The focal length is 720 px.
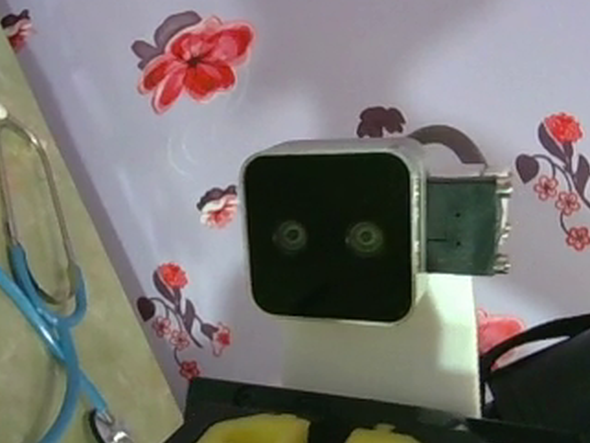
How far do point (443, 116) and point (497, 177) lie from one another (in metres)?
0.508

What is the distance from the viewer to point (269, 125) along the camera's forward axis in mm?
685

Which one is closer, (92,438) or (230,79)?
(92,438)

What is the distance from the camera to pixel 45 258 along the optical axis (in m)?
0.523

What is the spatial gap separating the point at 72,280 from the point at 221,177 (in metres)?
0.209

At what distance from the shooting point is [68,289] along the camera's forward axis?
0.530 meters

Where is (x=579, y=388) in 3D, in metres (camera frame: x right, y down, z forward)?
(0.086, 0.051, 0.227)

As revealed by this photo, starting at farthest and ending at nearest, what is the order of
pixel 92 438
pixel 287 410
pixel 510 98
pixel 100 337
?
pixel 510 98, pixel 100 337, pixel 92 438, pixel 287 410

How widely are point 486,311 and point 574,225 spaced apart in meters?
0.106

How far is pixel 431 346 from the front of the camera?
18.0 centimetres

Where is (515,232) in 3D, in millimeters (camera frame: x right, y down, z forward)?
(193, 11, 666)

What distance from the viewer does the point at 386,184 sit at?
16.9 centimetres

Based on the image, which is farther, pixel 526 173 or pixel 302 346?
pixel 526 173

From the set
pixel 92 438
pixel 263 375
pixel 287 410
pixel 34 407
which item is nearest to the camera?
pixel 287 410

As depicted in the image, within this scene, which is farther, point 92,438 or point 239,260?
point 239,260

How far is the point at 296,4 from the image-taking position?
0.673m

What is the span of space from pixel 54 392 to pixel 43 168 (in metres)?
0.212

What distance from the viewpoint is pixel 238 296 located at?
2.292 ft

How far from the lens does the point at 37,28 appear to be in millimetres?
707

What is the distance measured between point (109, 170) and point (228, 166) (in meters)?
0.122

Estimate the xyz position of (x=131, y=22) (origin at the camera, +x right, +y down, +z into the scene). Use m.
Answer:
(-0.158, -0.191, 0.694)

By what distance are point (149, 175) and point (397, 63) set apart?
25.3 centimetres

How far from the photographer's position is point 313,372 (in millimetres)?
189
